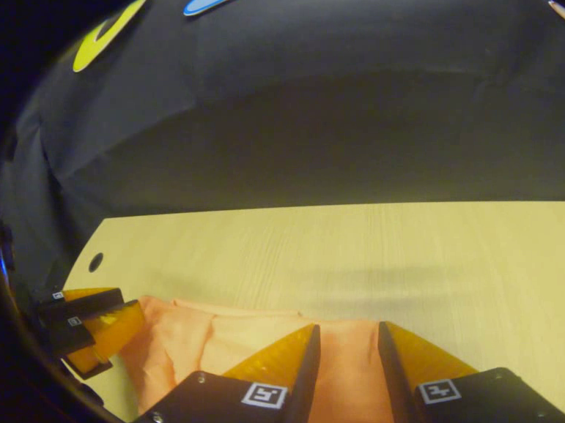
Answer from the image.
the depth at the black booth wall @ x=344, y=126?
229 millimetres
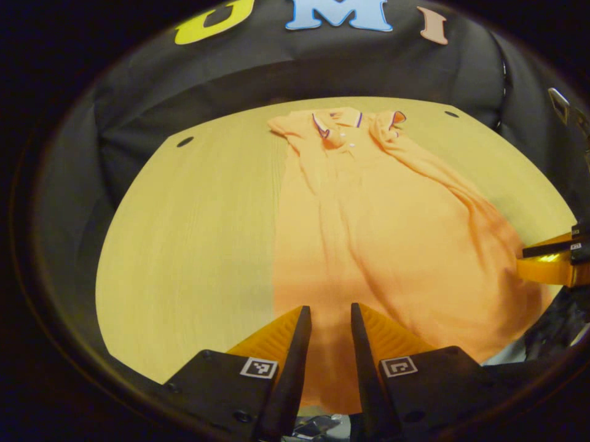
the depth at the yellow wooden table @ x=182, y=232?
246 millimetres
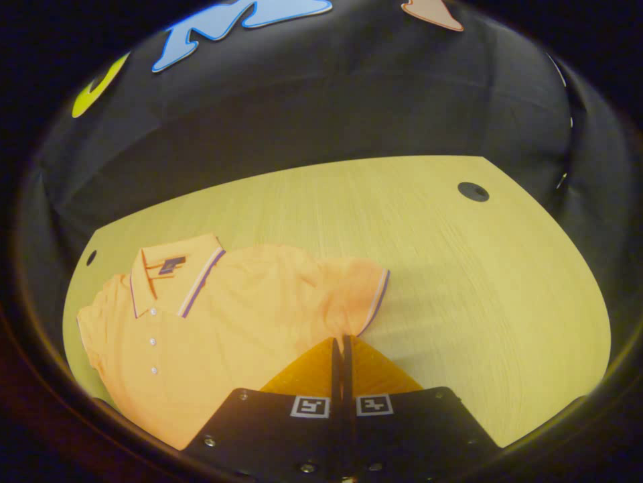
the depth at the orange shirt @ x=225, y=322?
179 millimetres
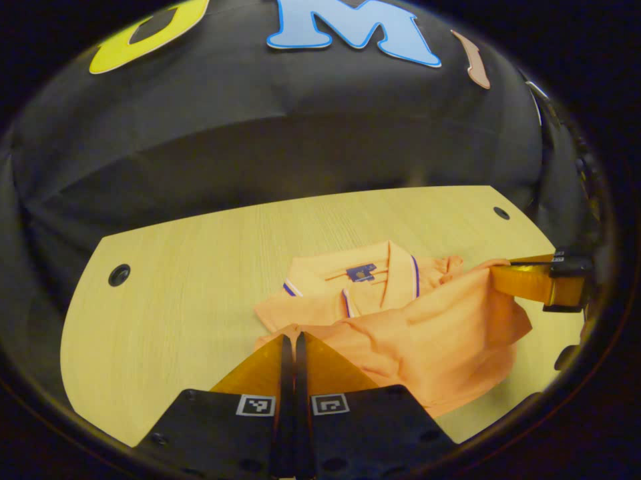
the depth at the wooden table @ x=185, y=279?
261 millimetres
